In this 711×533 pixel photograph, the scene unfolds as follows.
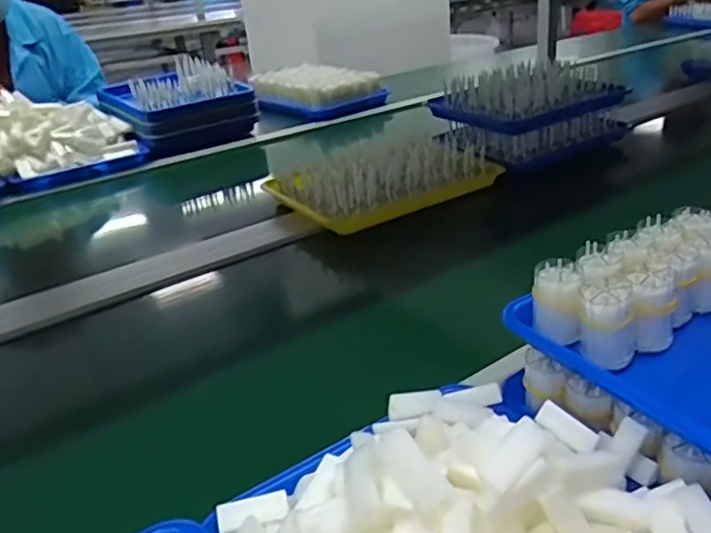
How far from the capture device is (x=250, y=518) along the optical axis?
422 millimetres

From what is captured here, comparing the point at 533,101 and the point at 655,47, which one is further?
the point at 655,47

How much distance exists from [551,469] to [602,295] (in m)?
0.148

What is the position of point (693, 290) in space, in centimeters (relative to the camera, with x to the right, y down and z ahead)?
(27.3, 1.9, 49.9)

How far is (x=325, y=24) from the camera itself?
239.5cm

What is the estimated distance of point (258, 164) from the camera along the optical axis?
1380mm

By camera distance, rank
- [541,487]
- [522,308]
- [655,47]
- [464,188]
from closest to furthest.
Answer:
[541,487] < [522,308] < [464,188] < [655,47]

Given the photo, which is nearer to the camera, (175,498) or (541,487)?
(541,487)

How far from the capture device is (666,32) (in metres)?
2.115

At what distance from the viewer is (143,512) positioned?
1.162 metres

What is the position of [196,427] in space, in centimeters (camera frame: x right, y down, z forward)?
(-28.5, 29.2, 120.9)

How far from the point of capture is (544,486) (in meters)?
0.354

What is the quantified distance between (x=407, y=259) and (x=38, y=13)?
3.167 feet

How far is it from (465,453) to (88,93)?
133.6 cm

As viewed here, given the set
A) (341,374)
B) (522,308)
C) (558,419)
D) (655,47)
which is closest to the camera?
(558,419)

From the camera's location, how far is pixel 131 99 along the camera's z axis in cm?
129.9

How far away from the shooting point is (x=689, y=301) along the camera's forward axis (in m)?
0.500

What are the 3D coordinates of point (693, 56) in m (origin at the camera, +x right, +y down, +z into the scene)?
(0.872, -0.543, 1.589)

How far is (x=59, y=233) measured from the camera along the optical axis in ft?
4.363

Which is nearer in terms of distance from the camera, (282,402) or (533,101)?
(533,101)

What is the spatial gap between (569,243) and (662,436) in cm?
63.5

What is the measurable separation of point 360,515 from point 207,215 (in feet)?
3.770

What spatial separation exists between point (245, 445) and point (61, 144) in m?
0.623
